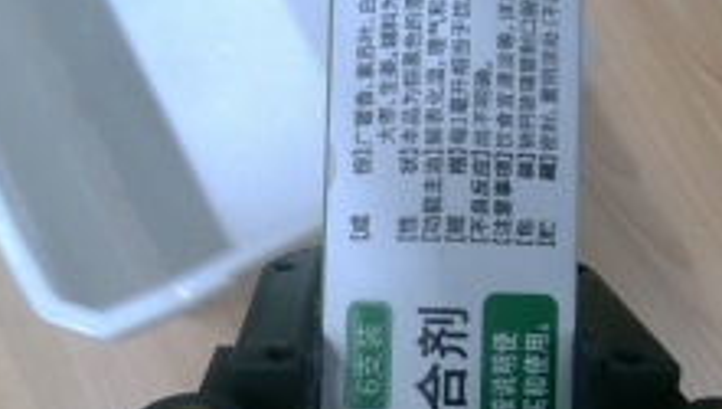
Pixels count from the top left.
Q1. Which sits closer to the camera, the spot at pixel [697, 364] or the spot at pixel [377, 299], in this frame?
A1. The spot at pixel [377, 299]

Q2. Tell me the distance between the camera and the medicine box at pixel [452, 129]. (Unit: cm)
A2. About 8.4 cm

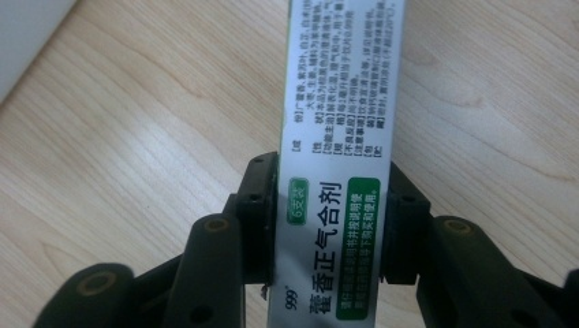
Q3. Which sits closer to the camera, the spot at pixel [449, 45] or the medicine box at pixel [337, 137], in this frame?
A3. The medicine box at pixel [337, 137]

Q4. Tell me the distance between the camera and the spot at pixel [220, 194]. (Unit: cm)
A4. About 16.9 cm

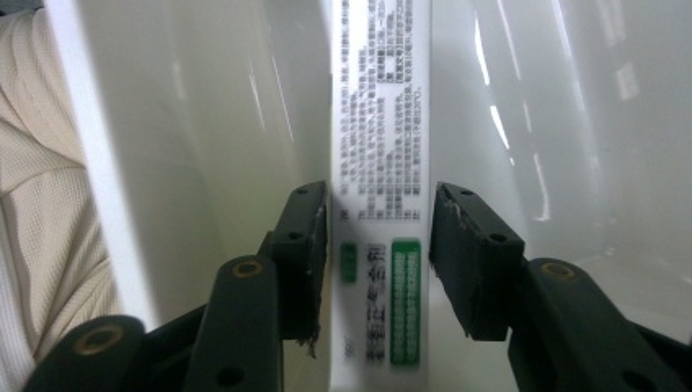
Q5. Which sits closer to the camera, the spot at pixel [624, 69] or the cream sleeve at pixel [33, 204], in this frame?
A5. The spot at pixel [624, 69]

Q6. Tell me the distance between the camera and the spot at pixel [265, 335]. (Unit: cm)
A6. About 5.5 cm

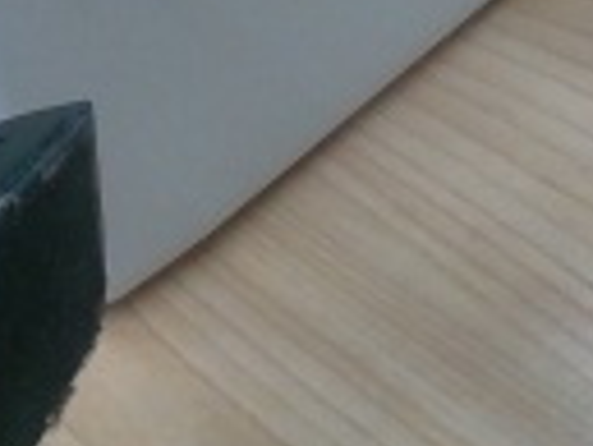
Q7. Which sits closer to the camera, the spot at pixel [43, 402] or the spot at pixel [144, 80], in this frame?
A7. The spot at pixel [43, 402]

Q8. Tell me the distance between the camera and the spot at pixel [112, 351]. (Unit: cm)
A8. About 17.1 cm

